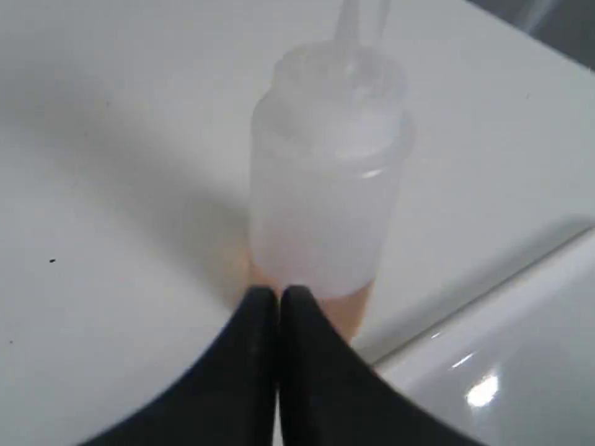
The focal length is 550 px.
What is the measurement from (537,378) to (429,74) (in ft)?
1.092

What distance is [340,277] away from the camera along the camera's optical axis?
0.283 m

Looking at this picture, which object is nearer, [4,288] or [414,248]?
[4,288]

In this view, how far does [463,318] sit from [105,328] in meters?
0.221

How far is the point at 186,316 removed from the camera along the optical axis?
1.110 ft

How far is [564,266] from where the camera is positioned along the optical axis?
404 mm

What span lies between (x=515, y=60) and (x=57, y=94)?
18.45 inches

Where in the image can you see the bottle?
[325, 204]

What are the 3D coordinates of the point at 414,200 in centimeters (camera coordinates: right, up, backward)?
(9.1, 1.8, -43.7)

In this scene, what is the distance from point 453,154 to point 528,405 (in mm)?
226

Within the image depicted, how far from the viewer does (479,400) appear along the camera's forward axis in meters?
0.327

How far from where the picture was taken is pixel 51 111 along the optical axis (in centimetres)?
44.9

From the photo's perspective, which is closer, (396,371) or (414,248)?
(396,371)

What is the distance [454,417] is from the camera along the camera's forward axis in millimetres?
317

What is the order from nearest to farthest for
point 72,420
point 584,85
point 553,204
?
point 72,420
point 553,204
point 584,85

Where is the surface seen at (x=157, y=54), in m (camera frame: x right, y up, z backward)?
(-0.135, 0.162, -0.526)

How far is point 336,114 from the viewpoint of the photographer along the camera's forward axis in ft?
0.741

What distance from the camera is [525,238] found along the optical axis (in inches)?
16.72
